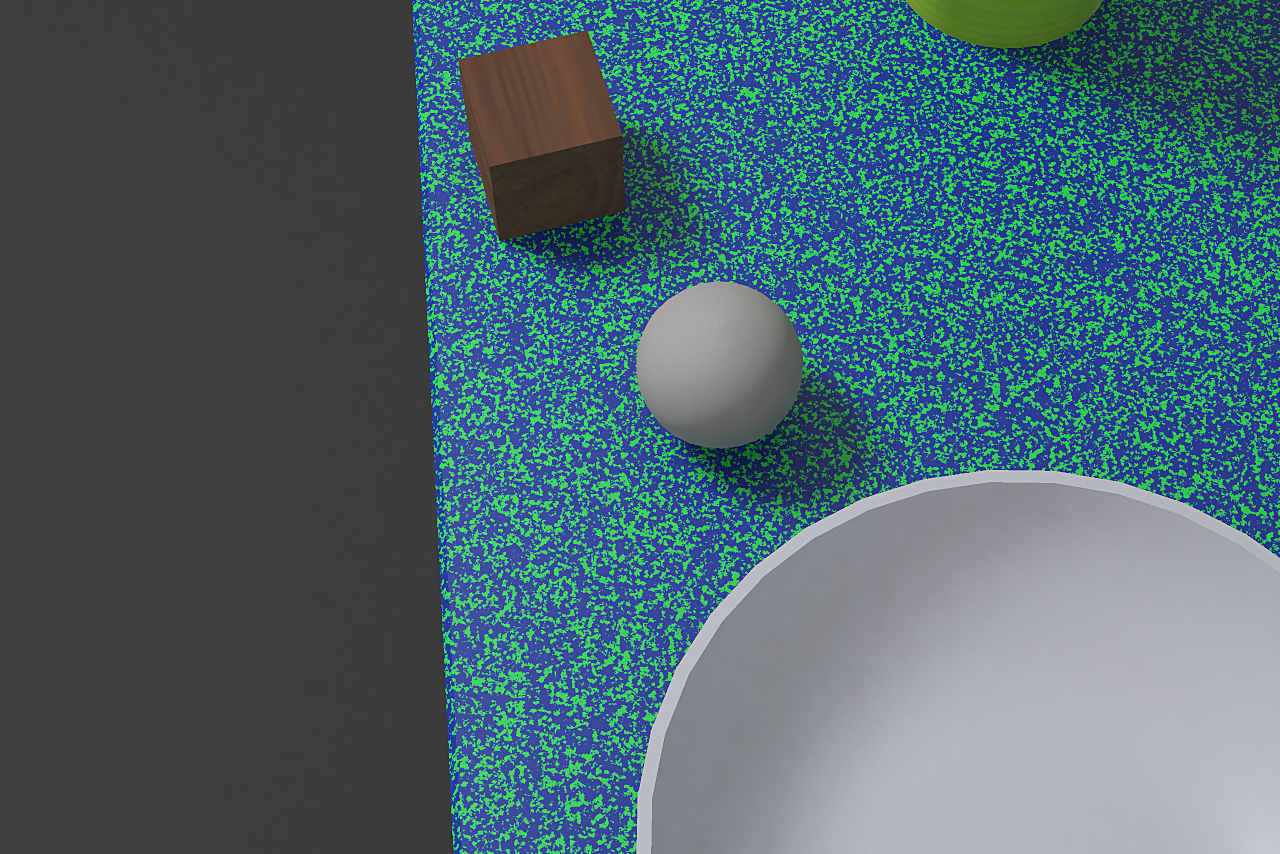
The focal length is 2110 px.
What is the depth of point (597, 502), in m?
0.510
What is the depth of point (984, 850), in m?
0.465
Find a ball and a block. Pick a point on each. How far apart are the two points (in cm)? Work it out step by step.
Ball: pixel (719, 365), depth ≈ 48.4 cm
Block: pixel (544, 135), depth ≈ 51.9 cm
Gap in the image plane ≈ 7.1 cm
Depth gap = 51.9 - 48.4 = 3.5 cm
Distance = √(gap in the image plane² + depth gap²) = √(7.1² + 3.5²) = 7.9 cm
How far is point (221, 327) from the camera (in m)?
1.308
